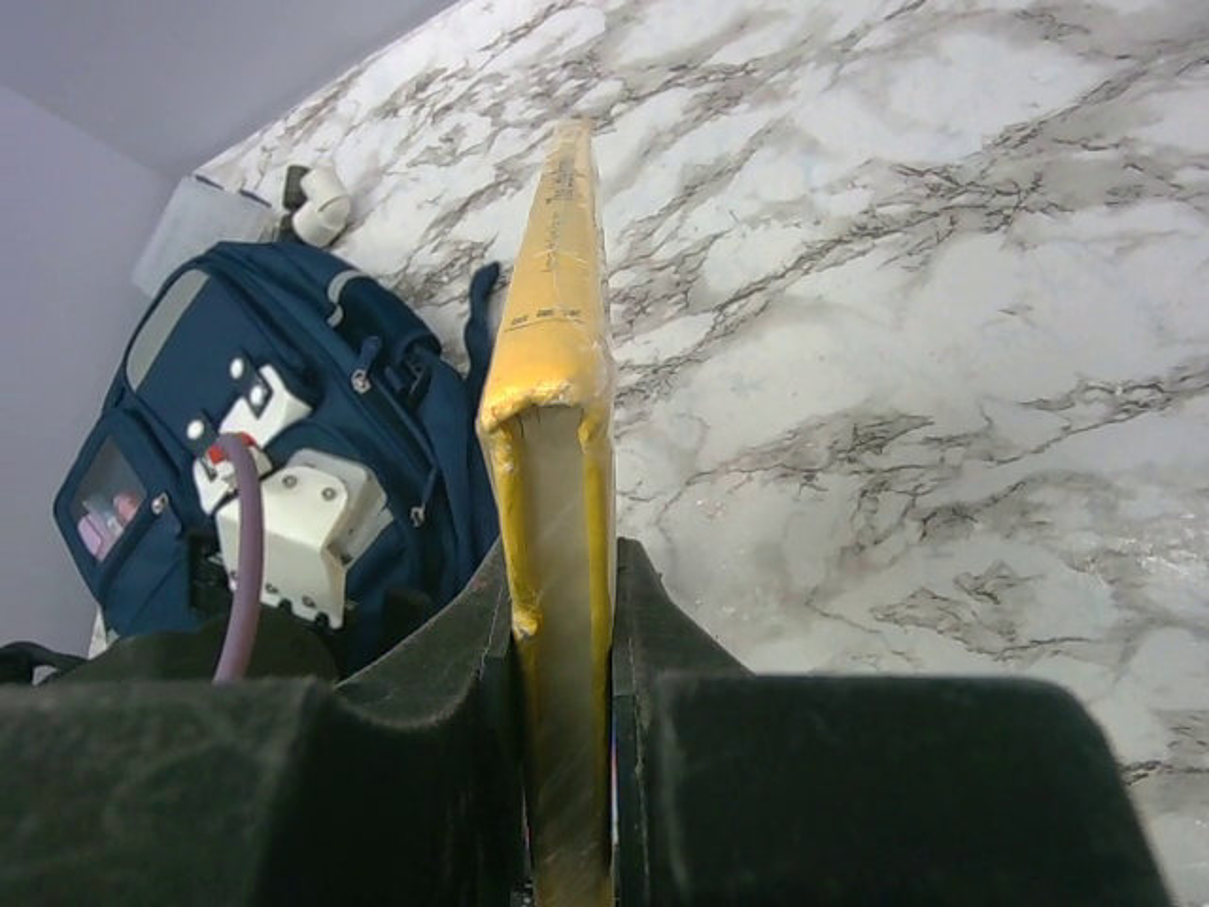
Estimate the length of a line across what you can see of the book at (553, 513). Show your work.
True span ~ 1.3 cm
Edge pixels: (499, 514), (614, 512)
Apparent span = sqrt((614 - 499)**2 + (514 - 512)**2) = 115 px
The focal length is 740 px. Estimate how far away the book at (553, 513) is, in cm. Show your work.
Depth = focal length * true span / apparent span = 740 * 1.3 / 115 = 8.4 cm
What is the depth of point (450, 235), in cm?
61.1
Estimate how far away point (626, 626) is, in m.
0.097
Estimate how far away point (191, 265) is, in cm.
56.9
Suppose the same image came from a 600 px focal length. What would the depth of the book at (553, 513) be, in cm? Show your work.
Depth = focal length * true span / apparent span = 600 * 1.3 / 115 = 6.8 cm
